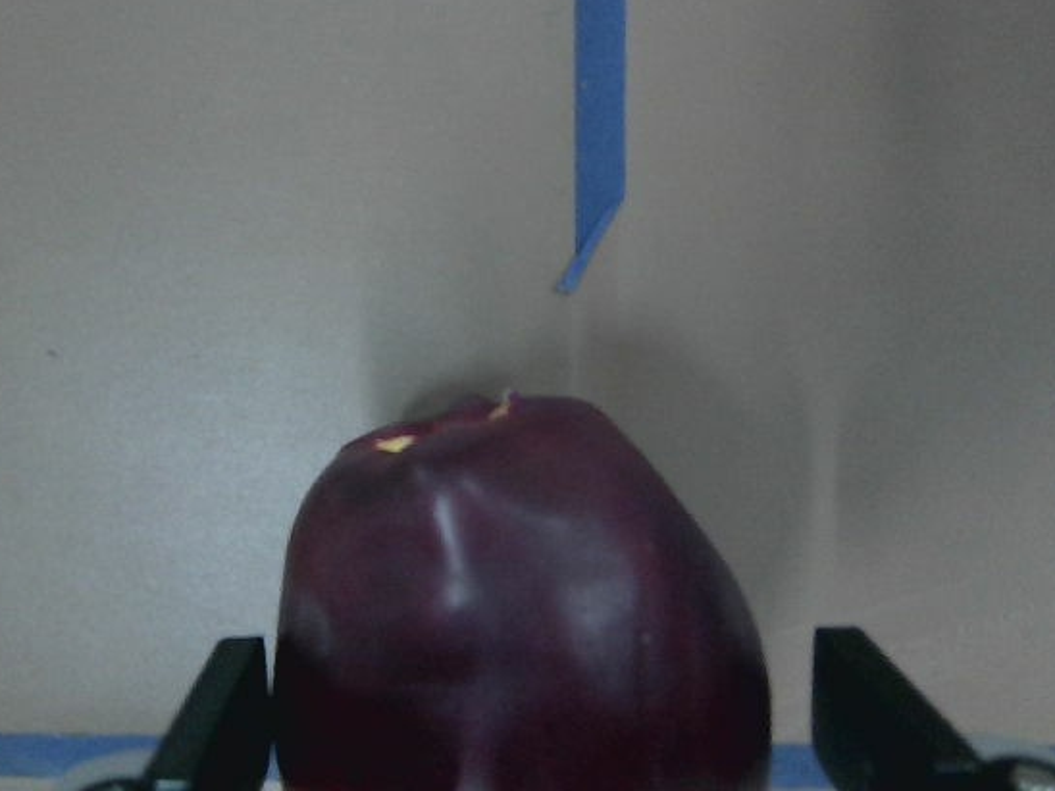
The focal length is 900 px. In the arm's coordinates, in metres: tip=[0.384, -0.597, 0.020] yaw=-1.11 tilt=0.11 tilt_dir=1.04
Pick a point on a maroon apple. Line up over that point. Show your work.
Maroon apple: pixel (513, 616)
Going straight down, the gripper lands at: (533, 651)
Offset right in the picture ≈ -0.003 m
Offset up in the picture ≈ 0.014 m
Picture right, in the arm's axes = (cos(yaw), sin(yaw)) = (cos(-1.11), sin(-1.11)) = (0.445, -0.896)
Picture up, in the arm's axes = (-sin(yaw), cos(yaw)) = (0.896, 0.445)
Move = offset right × picture right + offset up × picture up = -0.003 × (0.445, -0.896) + 0.014 × (0.896, 0.445) = (0.011, 0.009) m
Target = tip + move = (0.384, -0.597) + (0.011, 0.009) = (0.395, -0.588) m
Distance to move = √(0.011² + 0.009²) = 0.014 m
Lined up already (within 0.02 m)? 0.014 < 0.02, so yes
